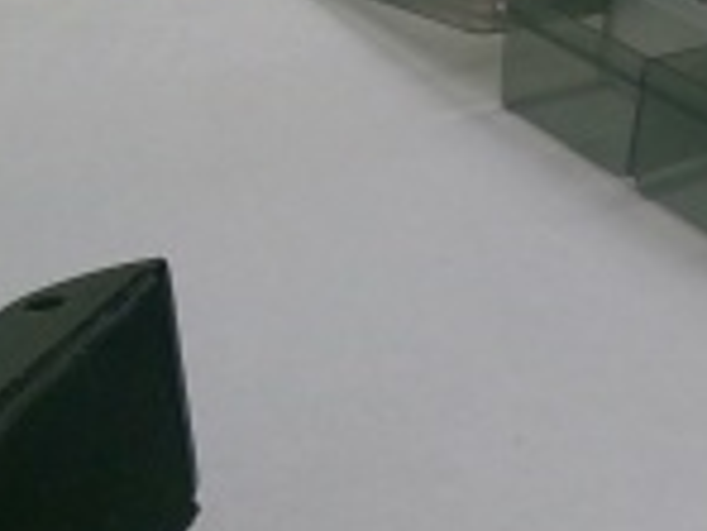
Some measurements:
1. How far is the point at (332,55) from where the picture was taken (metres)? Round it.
0.37 metres
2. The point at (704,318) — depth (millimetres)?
248 millimetres
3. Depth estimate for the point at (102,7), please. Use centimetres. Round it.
40 centimetres
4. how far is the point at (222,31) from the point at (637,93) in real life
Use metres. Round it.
0.17 metres
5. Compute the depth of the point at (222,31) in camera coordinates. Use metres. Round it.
0.39 metres
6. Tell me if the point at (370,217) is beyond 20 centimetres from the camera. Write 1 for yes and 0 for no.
1
